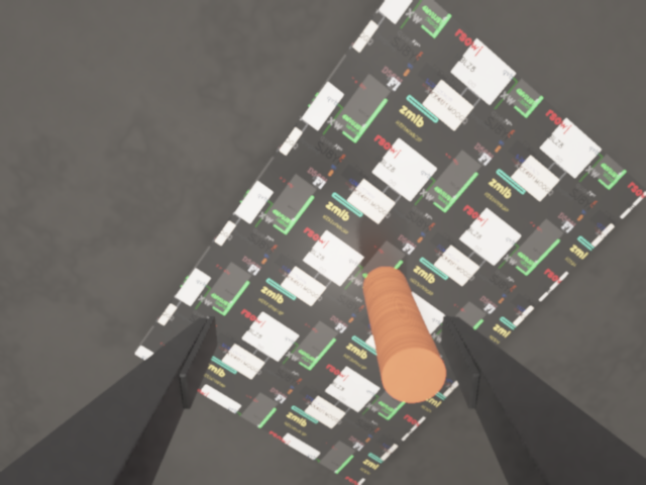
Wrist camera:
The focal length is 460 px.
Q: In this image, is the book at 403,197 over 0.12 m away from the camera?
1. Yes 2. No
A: 1
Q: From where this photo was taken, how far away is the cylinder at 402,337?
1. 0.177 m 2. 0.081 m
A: 1
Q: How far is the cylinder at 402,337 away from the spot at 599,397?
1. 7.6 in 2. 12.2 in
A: 1
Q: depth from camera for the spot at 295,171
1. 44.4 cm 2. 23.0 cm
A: 2
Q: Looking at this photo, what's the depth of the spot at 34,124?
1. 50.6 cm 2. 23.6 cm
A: 2
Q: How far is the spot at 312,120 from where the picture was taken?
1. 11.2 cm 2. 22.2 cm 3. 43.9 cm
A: 2
